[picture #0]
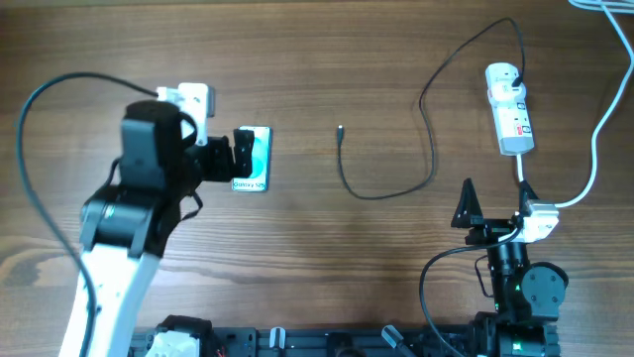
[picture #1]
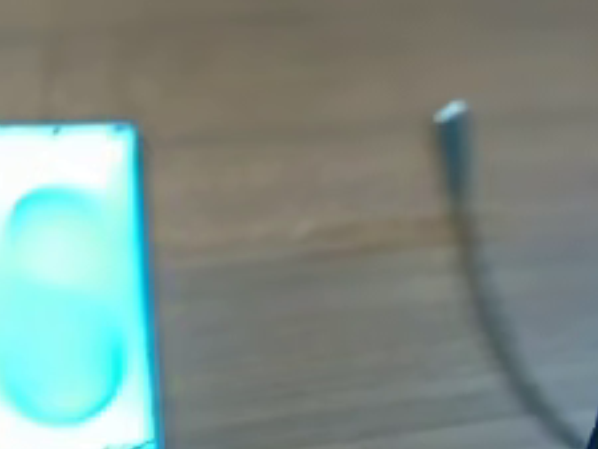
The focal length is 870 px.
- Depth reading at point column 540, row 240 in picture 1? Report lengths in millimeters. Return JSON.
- {"estimate_mm": 418}
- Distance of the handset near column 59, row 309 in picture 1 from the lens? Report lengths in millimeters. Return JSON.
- {"estimate_mm": 336}
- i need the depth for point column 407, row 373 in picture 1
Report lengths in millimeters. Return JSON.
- {"estimate_mm": 380}
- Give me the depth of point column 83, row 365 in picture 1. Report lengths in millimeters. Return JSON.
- {"estimate_mm": 334}
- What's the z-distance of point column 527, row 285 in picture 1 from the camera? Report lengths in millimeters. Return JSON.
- {"estimate_mm": 409}
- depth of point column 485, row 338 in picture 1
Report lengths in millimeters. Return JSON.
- {"estimate_mm": 396}
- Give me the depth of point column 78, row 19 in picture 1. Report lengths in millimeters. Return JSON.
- {"estimate_mm": 374}
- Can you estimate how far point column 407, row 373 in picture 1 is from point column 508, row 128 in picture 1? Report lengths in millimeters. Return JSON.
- {"estimate_mm": 130}
